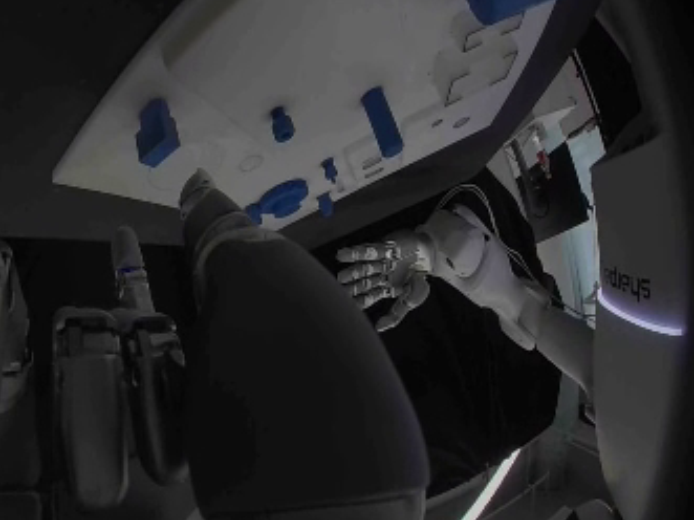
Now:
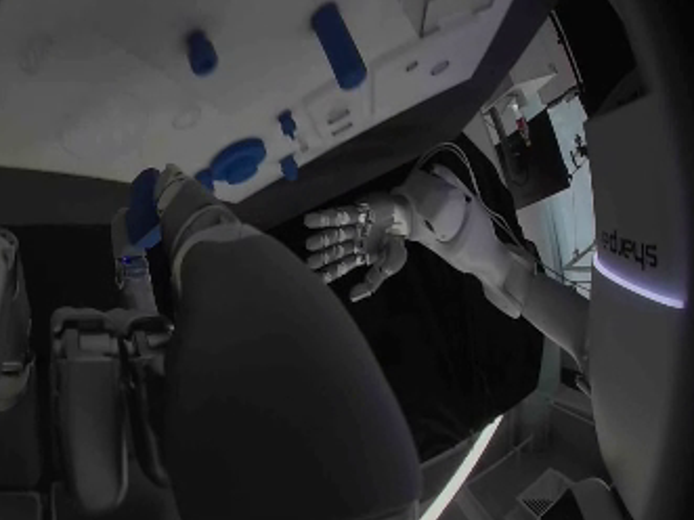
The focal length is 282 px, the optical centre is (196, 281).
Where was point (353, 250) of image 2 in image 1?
[379, 283]
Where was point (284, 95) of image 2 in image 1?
[329, 147]
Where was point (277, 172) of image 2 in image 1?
[314, 207]
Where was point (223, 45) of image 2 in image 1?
[298, 119]
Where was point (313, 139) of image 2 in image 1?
[348, 180]
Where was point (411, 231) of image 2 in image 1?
[434, 267]
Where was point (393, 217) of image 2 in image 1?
[416, 253]
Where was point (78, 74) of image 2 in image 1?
[178, 126]
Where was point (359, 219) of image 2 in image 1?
[386, 254]
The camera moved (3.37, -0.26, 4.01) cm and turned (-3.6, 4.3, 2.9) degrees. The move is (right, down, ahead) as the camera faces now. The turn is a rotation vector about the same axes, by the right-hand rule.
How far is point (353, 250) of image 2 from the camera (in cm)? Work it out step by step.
Match in image 1: (379, 283)
Lens distortion: too large to triangulate
Depth by eye: about 38.1 cm
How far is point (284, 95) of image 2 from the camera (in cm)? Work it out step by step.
Match in image 1: (329, 147)
Lens distortion: too large to triangulate
Depth by eye: about 21.1 cm
